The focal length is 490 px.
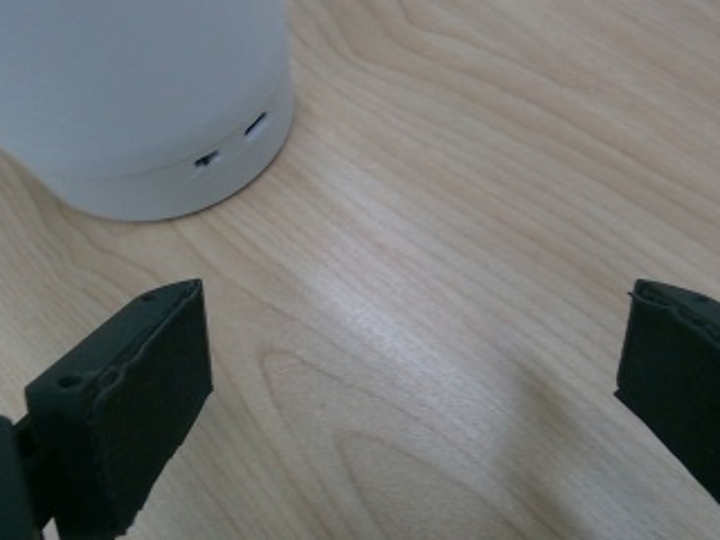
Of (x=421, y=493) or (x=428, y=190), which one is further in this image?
(x=428, y=190)

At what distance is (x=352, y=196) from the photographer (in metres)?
0.144

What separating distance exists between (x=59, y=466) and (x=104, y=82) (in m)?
0.073

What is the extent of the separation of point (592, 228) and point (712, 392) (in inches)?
3.02

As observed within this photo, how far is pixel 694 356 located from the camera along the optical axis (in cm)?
7.2

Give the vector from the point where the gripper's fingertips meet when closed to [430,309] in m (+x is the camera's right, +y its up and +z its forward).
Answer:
(0.007, -0.002, 0.017)

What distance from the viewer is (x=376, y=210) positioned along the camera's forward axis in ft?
0.466

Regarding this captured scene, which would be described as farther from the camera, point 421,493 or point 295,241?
point 295,241

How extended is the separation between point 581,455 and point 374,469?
0.049 meters

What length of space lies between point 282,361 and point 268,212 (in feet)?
0.145

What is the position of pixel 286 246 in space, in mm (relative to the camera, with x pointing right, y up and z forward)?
(-20, 7, 138)

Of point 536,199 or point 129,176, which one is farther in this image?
point 536,199

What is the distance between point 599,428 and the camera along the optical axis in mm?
116

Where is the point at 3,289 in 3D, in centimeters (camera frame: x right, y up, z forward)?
(-9.6, -0.5, 13.3)

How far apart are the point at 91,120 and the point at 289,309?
6.2cm

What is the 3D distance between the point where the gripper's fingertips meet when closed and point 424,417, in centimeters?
2.8

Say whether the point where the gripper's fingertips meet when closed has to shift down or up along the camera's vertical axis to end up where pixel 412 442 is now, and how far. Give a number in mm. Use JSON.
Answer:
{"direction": "down", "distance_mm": 32}

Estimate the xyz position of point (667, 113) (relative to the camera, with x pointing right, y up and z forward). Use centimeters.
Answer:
(10.0, 5.1, 15.5)

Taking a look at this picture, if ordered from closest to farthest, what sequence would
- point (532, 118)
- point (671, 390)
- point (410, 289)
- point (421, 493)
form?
point (671, 390) → point (421, 493) → point (410, 289) → point (532, 118)

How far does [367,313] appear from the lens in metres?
0.129

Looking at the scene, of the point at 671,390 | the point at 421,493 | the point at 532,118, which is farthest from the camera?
the point at 532,118

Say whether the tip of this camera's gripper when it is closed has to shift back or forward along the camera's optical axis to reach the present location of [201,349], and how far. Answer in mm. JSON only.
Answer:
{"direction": "back", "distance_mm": 23}

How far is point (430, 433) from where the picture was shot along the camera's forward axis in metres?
0.116

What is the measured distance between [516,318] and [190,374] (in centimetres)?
8.3

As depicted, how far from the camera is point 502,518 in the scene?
108mm

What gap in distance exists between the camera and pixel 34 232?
0.461 feet

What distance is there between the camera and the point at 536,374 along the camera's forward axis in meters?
0.122
